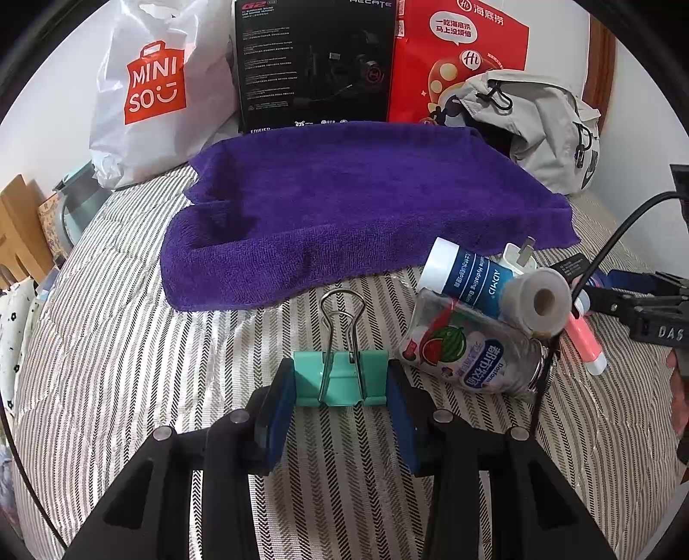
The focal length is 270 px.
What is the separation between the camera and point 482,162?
273 millimetres

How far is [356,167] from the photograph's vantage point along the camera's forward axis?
25.0 cm

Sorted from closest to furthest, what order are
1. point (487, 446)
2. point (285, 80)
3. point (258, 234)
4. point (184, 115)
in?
point (487, 446), point (258, 234), point (184, 115), point (285, 80)

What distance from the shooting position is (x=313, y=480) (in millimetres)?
94

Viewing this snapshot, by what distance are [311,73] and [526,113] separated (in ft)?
0.947

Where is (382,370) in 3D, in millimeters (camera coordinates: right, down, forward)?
(18, 31, 111)

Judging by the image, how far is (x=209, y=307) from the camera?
144 millimetres

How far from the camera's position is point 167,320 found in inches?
5.64

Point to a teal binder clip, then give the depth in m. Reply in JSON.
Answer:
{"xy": [339, 376], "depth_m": 0.111}

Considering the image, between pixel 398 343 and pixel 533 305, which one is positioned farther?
pixel 398 343

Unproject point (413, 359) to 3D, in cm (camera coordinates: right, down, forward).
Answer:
(3.4, 2.8, 12.0)

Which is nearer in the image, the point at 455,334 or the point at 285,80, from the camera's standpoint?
the point at 455,334

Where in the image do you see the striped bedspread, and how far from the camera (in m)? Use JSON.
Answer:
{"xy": [129, 344], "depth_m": 0.130}

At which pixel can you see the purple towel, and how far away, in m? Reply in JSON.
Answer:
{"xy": [344, 207], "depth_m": 0.202}

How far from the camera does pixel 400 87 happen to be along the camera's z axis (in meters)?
0.276

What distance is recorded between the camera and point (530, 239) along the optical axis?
13.3 centimetres

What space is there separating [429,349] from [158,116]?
0.360 m

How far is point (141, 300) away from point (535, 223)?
0.311 m

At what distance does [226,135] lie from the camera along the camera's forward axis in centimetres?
29.3

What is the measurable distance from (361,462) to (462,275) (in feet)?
0.338
